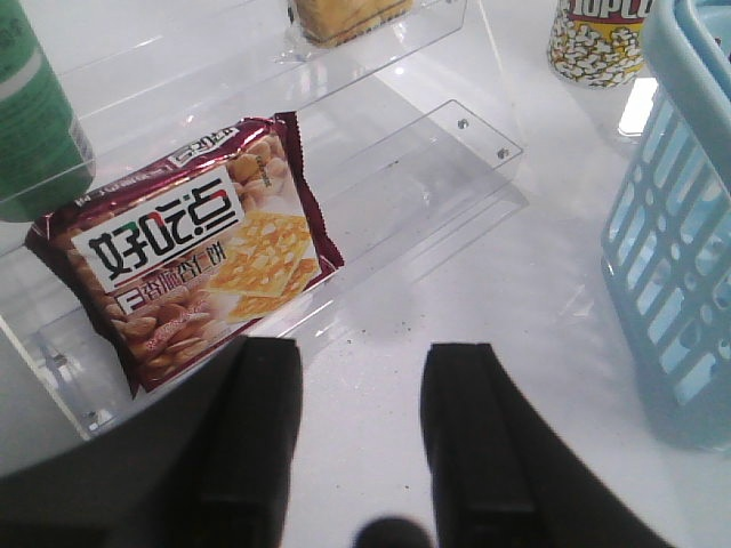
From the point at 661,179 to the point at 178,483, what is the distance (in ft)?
1.008

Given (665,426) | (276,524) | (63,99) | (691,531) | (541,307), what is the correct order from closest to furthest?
1. (276,524)
2. (63,99)
3. (691,531)
4. (665,426)
5. (541,307)

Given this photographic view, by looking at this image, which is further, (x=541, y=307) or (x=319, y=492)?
(x=541, y=307)

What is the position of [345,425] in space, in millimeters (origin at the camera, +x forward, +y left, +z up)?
(332, 12, -104)

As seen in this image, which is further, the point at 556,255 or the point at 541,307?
the point at 556,255

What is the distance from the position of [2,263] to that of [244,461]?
1.301ft

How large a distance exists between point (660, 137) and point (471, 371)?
0.254 m

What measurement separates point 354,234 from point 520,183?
143 millimetres

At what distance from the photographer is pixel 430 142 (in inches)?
18.80

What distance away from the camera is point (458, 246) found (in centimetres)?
41.2

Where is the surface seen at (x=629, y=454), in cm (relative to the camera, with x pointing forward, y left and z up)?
(32.3, -15.1, -11.8)

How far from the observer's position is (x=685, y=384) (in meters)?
0.307

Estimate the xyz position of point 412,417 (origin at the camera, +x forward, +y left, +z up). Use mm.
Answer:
(335, -28, -101)

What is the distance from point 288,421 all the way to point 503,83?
19.25 inches

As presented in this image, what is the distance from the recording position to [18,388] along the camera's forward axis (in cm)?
34.3

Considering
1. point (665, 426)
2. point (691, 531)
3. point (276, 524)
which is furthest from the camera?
point (665, 426)

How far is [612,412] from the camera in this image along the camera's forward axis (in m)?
0.338

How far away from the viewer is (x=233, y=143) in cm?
29.3

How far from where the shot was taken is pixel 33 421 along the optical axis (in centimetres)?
33.1

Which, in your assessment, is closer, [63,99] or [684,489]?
[63,99]

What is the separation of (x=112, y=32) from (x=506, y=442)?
1.989 ft

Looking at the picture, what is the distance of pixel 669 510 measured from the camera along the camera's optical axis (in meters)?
0.306

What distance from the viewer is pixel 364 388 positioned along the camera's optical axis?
1.133 feet
